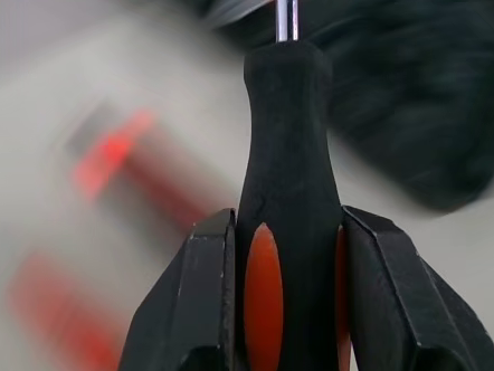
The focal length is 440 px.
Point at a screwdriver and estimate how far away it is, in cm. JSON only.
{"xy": [292, 326], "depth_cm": 7.9}
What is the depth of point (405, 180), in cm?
23.8
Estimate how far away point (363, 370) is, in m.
0.074
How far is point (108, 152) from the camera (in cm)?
20.8
